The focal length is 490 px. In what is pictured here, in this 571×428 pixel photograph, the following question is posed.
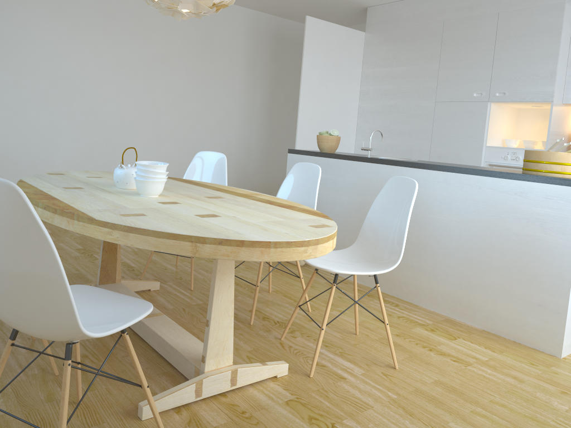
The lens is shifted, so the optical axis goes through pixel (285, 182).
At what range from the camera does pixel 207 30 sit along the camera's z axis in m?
6.20

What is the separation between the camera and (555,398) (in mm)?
2177

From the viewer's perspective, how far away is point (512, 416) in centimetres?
200

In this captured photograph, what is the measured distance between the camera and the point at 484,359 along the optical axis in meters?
2.53

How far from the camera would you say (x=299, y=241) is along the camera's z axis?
5.18ft

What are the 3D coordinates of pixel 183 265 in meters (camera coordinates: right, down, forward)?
(-0.79, 0.64, 3.82)

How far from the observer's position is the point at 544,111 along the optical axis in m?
4.97

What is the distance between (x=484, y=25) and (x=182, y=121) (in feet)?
11.7

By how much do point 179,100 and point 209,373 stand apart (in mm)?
4593

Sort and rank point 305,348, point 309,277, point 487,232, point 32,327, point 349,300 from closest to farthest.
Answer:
1. point 32,327
2. point 305,348
3. point 487,232
4. point 349,300
5. point 309,277

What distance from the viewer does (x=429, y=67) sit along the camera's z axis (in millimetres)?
5342

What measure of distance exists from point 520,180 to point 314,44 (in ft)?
10.9

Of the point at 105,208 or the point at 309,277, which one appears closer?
the point at 105,208

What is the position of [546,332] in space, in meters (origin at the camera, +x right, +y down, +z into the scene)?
(1.41, 0.81, 2.67)

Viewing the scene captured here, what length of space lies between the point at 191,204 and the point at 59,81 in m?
3.80

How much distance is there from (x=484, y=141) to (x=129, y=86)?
3.91m

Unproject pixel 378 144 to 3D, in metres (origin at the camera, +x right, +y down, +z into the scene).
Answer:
(1.11, -0.46, 5.88)

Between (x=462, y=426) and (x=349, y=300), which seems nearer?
(x=462, y=426)

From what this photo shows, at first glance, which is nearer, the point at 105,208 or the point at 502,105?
the point at 105,208

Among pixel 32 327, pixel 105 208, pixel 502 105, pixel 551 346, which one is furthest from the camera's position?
pixel 502 105

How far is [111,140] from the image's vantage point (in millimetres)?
5608

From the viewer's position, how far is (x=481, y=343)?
2733mm

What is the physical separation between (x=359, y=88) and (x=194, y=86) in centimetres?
206
